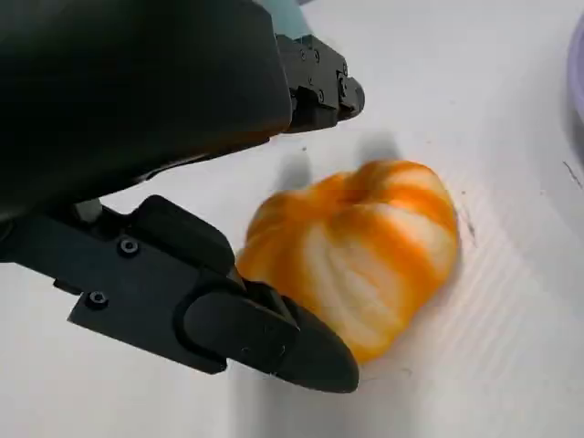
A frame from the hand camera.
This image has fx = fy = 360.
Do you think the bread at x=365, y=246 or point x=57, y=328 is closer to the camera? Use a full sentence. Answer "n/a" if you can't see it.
Depth-wise, of the bread at x=365, y=246 and point x=57, y=328, the nearer is the bread at x=365, y=246.
